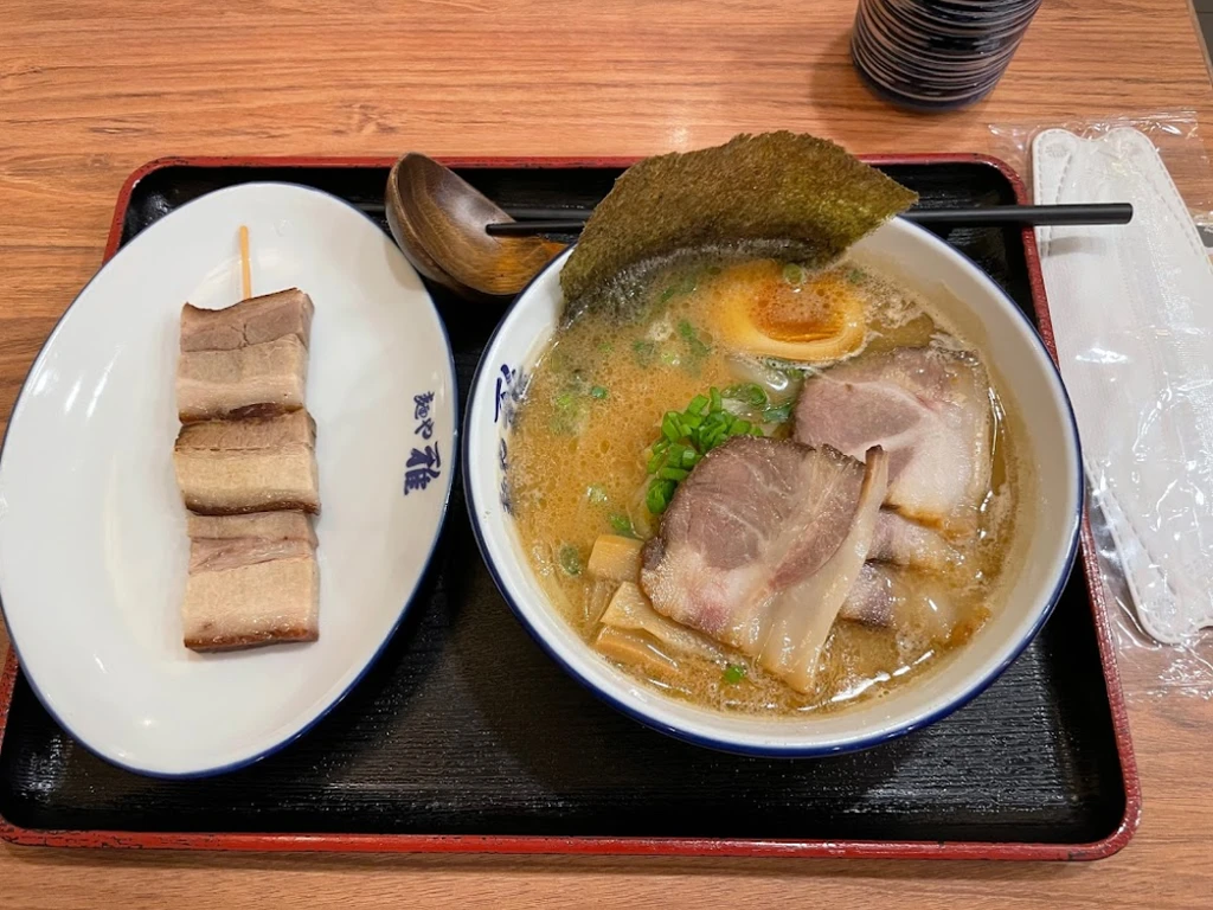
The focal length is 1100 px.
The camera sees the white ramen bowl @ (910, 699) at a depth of 31.9 cm.
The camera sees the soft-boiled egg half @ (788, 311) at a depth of 39.7 cm.
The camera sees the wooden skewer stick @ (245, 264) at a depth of 45.4 cm.
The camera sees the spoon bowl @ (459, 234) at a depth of 42.1 cm.
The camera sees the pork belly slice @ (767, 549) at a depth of 34.3 cm.
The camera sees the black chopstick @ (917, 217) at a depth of 40.0 cm.
